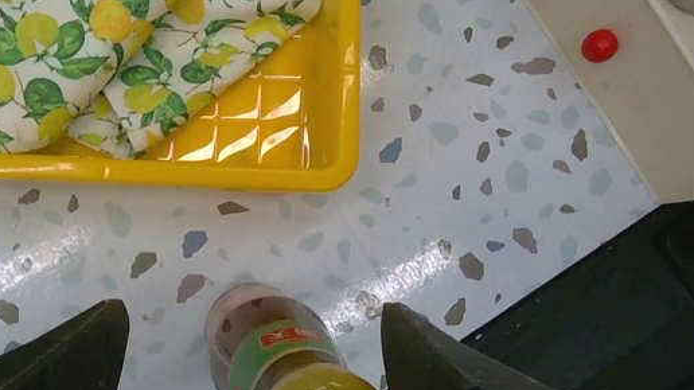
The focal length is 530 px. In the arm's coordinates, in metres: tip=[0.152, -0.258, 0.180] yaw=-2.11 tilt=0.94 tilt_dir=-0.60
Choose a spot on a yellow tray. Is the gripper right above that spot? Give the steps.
Yellow tray: at (344, 63)
Going straight down, the gripper lands at: (246, 305)
Offset right in the picture ≈ 0.051 m
Offset up in the picture ≈ 0.119 m
Picture right, in the arm's axes = (cos(yaw), sin(yaw)) = (cos(-2.11), sin(-2.11)) = (-0.513, -0.858)
Picture up, in the arm's axes = (-sin(yaw), cos(yaw)) = (0.858, -0.513)
Move = offset right × picture right + offset up × picture up = 0.051 × (-0.513, -0.858) + 0.119 × (0.858, -0.513) = (0.076, -0.105) m
Target = tip + move = (0.152, -0.258) + (0.076, -0.105) = (0.228, -0.363) m
Length of the move = √(0.076² + (-0.105)²) = 0.130 m
Lined up (within 0.02 m)? 0.130 ≥ 0.02, so no
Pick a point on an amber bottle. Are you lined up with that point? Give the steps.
Amber bottle: at (288, 373)
Going straight down, the gripper lands at: (246, 305)
Offset right in the picture ≈ 0.010 m
Offset up in the picture ≈ -0.014 m
Picture right, in the arm's axes = (cos(yaw), sin(yaw)) = (cos(-2.11), sin(-2.11)) = (-0.513, -0.858)
Picture up, in the arm's axes = (-sin(yaw), cos(yaw)) = (0.858, -0.513)
Move = offset right × picture right + offset up × picture up = 0.010 × (-0.513, -0.858) + (-0.014) × (0.858, -0.513) = (-0.017, -0.001) m
Target = tip + move = (0.152, -0.258) + (-0.017, -0.001) = (0.135, -0.259) m
Length of the move = √((-0.017)² + (-0.001)²) = 0.017 m
Lined up (within 0.02 m)? 0.017 < 0.02, so yes
